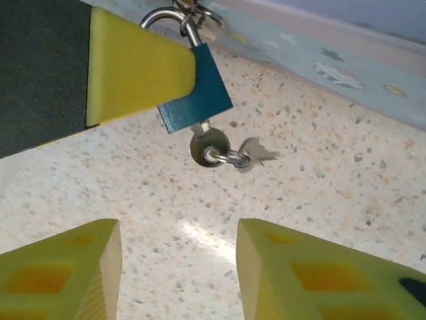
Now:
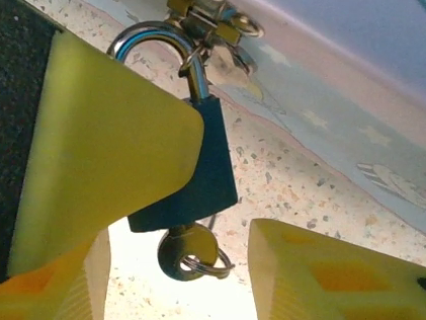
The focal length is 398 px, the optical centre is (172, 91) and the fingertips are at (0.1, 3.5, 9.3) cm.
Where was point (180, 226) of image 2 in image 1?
[197, 129]
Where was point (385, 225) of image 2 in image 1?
[423, 145]
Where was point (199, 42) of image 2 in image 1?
[188, 13]
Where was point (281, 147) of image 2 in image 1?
[320, 98]
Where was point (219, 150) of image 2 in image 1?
[211, 75]
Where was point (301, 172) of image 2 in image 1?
[340, 115]
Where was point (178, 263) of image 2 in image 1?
[205, 156]
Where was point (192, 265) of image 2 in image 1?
[216, 156]
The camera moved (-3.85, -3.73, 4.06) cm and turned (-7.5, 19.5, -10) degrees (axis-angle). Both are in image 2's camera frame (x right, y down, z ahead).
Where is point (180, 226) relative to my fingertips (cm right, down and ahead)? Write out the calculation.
In image 1: (197, 129)
Lens distortion: small
Without the rotation = (197, 129) rotated by (7.5, -19.5, 10) degrees = (57, 69)
Disparity in y = 69 − 226 = -157 px
Pixels from centre = 69 − 91 = -22 px
Depth = (focal length × move down − pixels from centre × move ahead) ÷ disparity = (398 × (-3.73) − (-22) × 4.06) ÷ (-157) = (-1484.54 − (-89.32)) ÷ (-157) = -1395.22 ÷ (-157) = 8.9 cm
Right of the camera = (x − centre x) × depth ÷ focal length = (180 − 172) × 8.9 ÷ 398 = 0.2 cm
Down from the camera = (y − centre y) × depth ÷ focal length = (226 − 91) × 8.9 ÷ 398 = 3.0 cm
Offset = (right, down, depth) − fingertips = (0.2, 3.0, 8.9) − (0.1, 3.5, 9.3) = (0.1, -0.5, -0.4) cm
Between the fingers? yes
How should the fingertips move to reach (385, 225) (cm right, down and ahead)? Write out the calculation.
In image 1: (423, 145)
Lens distortion: small
Without the rotation = (423, 145) rotated by (7.5, -19.5, 10) degrees = (254, 115)
Disparity in x = 254 − 385 = -131 px
Pixels from centre = 254 − 172 = 82 px
Depth = (focal length × move right − pixels from centre × move ahead) ÷ disparity = (398 × (-3.85) − 82 × 4.06) ÷ (-131) = (-1532.3 − 332.92) ÷ (-131) = -1865.22 ÷ (-131) = 14.2 cm
Right of the camera = (x − centre x) × depth ÷ focal length = (385 − 172) × 14.2 ÷ 398 = 7.6 cm
Down from the camera = (y − centre y) × depth ÷ focal length = (225 − 91) × 14.2 ÷ 398 = 4.8 cm
Offset = (right, down, depth) − fingertips = (7.6, 4.8, 14.2) − (0.1, 3.5, 9.3) = (7.5, 1.3, 4.9) cm
Between the fingers? no
